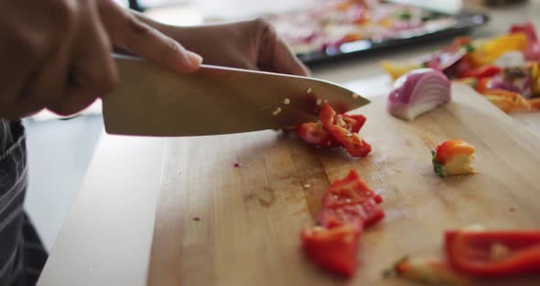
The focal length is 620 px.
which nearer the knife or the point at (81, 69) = The point at (81, 69)
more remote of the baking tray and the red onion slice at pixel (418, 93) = The baking tray
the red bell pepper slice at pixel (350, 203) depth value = 42.4 centimeters
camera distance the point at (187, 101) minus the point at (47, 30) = 11.7 centimeters
